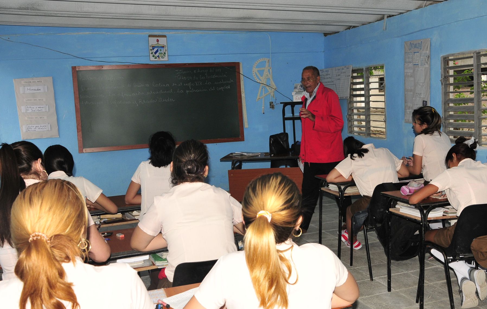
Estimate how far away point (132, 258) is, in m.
2.396
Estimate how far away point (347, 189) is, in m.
4.234
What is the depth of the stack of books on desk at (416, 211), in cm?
308.6
